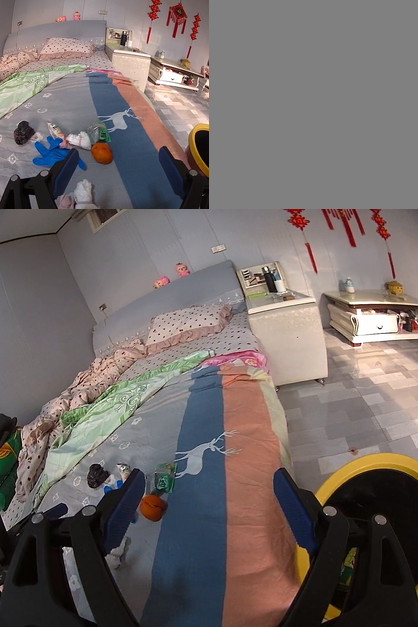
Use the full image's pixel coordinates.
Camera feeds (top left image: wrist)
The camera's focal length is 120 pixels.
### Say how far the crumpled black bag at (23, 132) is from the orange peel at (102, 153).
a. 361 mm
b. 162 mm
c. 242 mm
c.

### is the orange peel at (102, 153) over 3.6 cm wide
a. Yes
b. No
a.

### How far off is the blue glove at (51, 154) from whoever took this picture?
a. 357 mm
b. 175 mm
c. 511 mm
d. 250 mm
d.

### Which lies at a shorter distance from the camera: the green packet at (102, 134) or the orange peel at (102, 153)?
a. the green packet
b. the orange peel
b.

